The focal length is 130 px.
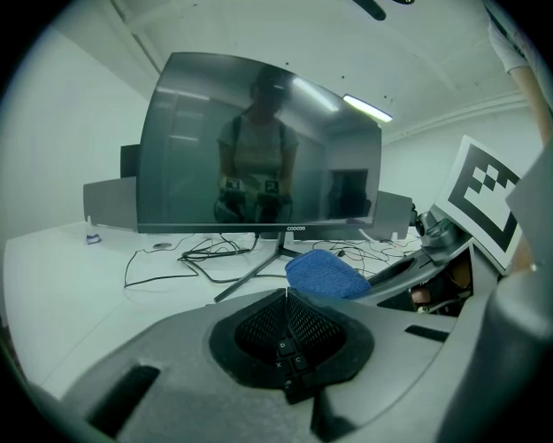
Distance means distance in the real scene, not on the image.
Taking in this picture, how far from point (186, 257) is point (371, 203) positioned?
22.29 inches

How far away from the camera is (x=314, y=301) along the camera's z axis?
8.1 centimetres

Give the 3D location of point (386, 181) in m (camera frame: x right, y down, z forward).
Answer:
(3.009, -1.120, 2.958)

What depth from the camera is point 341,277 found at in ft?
0.418

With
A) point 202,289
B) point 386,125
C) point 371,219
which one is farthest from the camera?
point 386,125

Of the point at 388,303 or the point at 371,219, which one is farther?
the point at 371,219

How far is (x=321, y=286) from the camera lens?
0.132 meters

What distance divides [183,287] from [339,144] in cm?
45.8

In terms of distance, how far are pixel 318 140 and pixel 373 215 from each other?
0.311 m

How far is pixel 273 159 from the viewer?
0.236 meters

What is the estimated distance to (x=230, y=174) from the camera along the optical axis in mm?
216

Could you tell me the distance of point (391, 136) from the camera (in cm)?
238.1

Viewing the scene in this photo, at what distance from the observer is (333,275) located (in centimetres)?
13.4

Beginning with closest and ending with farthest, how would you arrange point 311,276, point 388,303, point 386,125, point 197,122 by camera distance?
point 388,303, point 311,276, point 197,122, point 386,125

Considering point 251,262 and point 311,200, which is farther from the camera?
point 251,262

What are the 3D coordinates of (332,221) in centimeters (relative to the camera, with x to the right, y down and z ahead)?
(14.0, 0.1, 32.0)

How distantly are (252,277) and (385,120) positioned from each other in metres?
3.478

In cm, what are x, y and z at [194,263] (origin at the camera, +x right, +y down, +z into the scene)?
(-20.4, 10.4, 29.6)

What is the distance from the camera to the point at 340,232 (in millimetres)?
536

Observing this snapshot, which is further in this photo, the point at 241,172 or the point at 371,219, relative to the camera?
the point at 371,219

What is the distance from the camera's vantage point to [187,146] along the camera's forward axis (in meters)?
0.180

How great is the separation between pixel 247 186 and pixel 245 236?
34.7 centimetres

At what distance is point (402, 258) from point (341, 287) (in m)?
0.467
